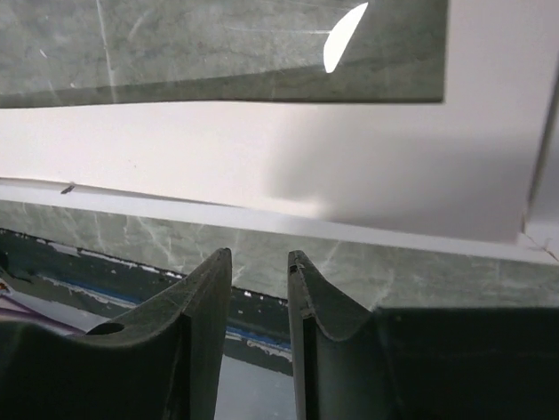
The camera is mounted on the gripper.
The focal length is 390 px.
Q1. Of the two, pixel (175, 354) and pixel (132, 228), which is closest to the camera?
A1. pixel (175, 354)

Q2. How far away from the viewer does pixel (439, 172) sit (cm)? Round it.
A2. 14 cm

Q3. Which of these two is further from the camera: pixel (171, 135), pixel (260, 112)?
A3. pixel (171, 135)

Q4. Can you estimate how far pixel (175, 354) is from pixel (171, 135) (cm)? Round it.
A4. 13 cm

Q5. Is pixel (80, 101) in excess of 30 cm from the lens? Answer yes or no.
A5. no

